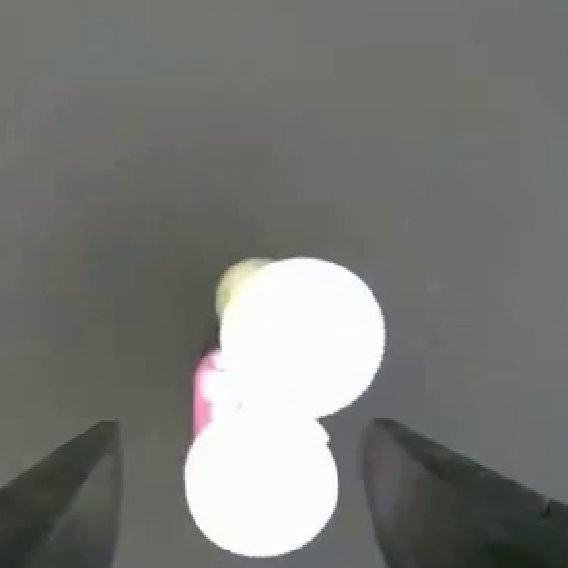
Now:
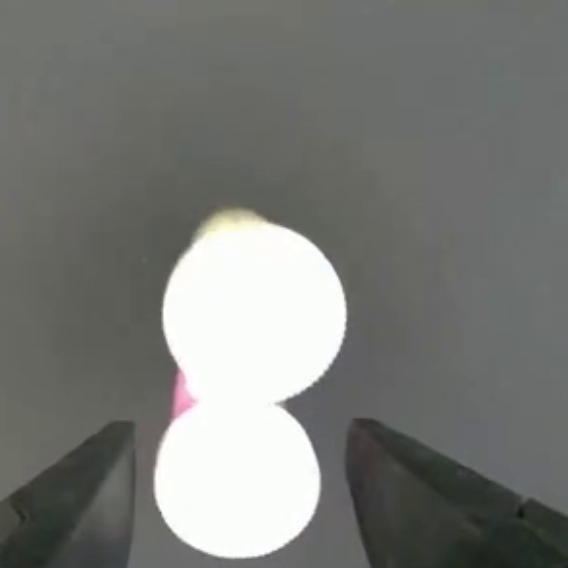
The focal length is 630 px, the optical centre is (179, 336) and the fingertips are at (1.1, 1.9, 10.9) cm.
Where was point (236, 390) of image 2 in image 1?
[277, 401]
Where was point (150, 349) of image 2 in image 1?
[169, 365]
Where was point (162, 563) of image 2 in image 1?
[181, 562]
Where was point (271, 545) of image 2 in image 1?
[289, 545]
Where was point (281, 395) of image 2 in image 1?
[322, 413]
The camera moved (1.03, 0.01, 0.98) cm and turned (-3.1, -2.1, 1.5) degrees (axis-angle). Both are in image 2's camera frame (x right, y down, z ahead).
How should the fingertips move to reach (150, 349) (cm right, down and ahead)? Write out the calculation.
In image 1: (169, 365)
Lens distortion: small
Without the rotation = (169, 365) rotated by (3.1, 2.1, -1.5) degrees = (192, 331)
Disparity in x = 192 - 150 = 42 px
Pixels from centre = 192 - 179 = 13 px
Depth = (focal length * move right - pixels from centre * move ahead) / disparity = (630 * 1.03 - 13 * 0.98) / 42 = (648.9 - 12.74) / 42 = 636.16 / 42 = 15.1 cm
Right of the camera = (x - centre x) * depth / focal length = (150 - 179) * 15.1 / 630 = -0.7 cm
Down from the camera = (y - centre y) * depth / focal length = (349 - 336) * 15.1 / 630 = 0.3 cm
From the fingertips = (right, down, depth) - fingertips = (-0.7, 0.3, 15.1) - (1.1, 1.9, 10.9) = (-1.8, -1.6, 4.2) cm
If I closed now, would that point be between the fingertips? no
